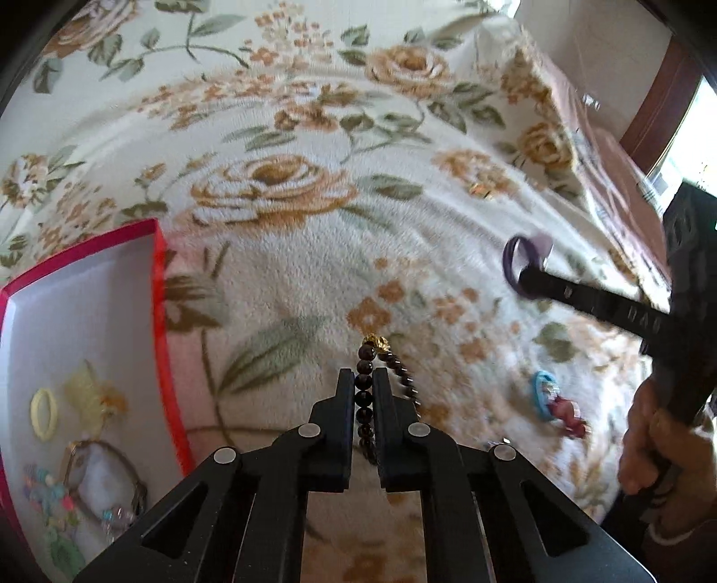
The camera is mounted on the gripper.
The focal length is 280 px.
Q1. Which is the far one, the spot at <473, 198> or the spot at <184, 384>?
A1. spot at <473, 198>

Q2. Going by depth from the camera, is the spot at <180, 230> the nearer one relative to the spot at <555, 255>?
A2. yep

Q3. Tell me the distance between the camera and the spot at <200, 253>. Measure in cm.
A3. 18.1

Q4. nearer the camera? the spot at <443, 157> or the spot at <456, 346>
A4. spot at <456, 346>

